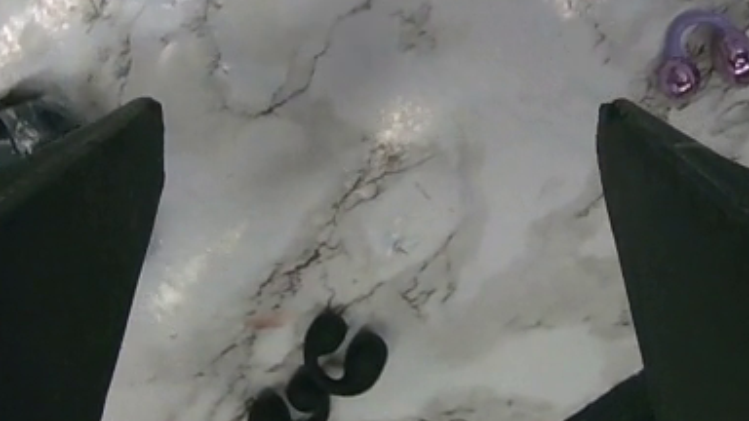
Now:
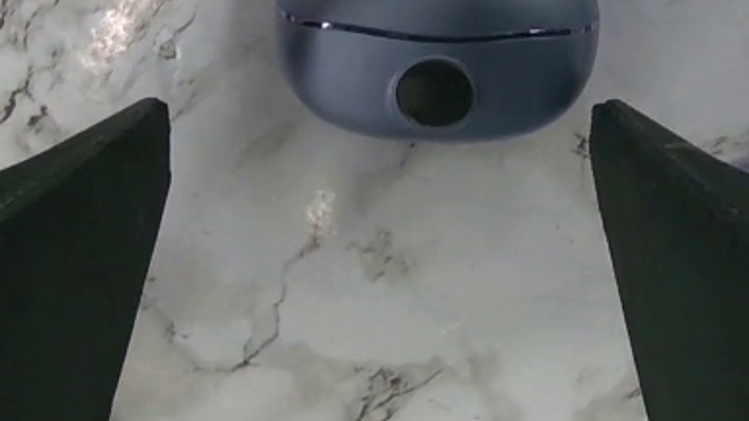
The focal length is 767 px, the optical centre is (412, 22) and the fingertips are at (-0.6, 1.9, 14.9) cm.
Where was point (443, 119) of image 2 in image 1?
out of view
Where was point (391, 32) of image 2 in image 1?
out of view
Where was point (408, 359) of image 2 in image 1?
[410, 137]
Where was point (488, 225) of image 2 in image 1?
[509, 21]
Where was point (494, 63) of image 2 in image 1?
out of view
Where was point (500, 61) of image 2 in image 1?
out of view
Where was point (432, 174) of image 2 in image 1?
out of view
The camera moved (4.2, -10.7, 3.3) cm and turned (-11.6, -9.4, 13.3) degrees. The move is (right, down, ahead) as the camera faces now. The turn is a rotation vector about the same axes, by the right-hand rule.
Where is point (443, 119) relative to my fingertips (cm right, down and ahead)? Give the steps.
In image 1: out of view, so can't triangulate
Depth by eye: about 14.6 cm
Right of the camera = (x - centre x) * depth / focal length = (443 - 412) * 14.6 / 767 = 0.6 cm
Down from the camera = (y - centre y) * depth / focal length = (119 - 22) * 14.6 / 767 = 1.8 cm
From the fingertips = (right, down, depth) - fingertips = (0.6, 1.8, 14.6) - (-0.6, 1.9, 14.9) = (1.2, -0.1, -0.3) cm
If I closed now, would that point be between the fingertips? yes
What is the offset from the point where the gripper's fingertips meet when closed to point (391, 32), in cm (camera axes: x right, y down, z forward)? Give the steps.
In image 1: out of view, so can't triangulate
Depth by eye: about 14.0 cm
Right of the camera = (x - centre x) * depth / focal length = (391 - 412) * 14.0 / 767 = -0.4 cm
Down from the camera = (y - centre y) * depth / focal length = (32 - 22) * 14.0 / 767 = 0.2 cm
From the fingertips = (right, down, depth) - fingertips = (-0.4, 0.2, 14.0) - (-0.6, 1.9, 14.9) = (0.2, -1.7, -0.9) cm
If I closed now, would that point be between the fingertips? maybe
